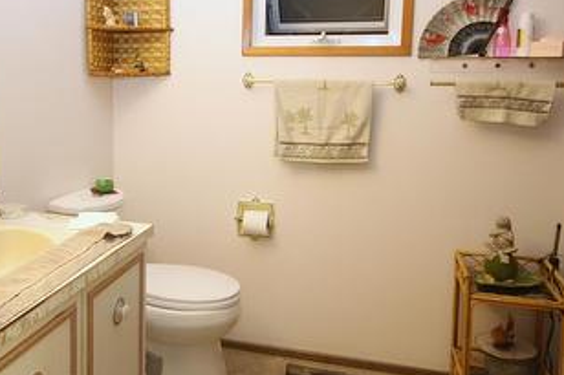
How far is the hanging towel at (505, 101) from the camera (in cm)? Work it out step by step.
Opposite edges: (455, 103), (553, 103)
True size ≈ 37.2 cm
Size in pixels = 553 - 455 = 98 px
Focal length ≈ 500 px
Depth = focal length * true size / size in pixels = 500 * 37.2 / 98 = 189.8 cm
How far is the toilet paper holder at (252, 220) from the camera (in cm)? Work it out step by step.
Opposite edges: (255, 197), (255, 239)
True size ≈ 19.6 cm
Size in pixels = 239 - 197 = 42 px
Depth = focal length * true size / size in pixels = 500 * 19.6 / 42 = 233.3 cm
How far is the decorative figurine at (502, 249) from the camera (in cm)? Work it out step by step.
Opposite edges: (500, 217), (506, 282)
True size ≈ 23.9 cm
Size in pixels = sqrt((506 - 500)^2 + (282 - 217)^2) = 65 px
Depth = focal length * true size / size in pixels = 500 * 23.9 / 65 = 183.8 cm
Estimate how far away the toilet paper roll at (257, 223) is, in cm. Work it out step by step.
Opposite edges: (240, 223), (270, 223)
True size ≈ 13.9 cm
Size in pixels = 270 - 240 = 30 px
Depth = focal length * true size / size in pixels = 500 * 13.9 / 30 = 231.7 cm
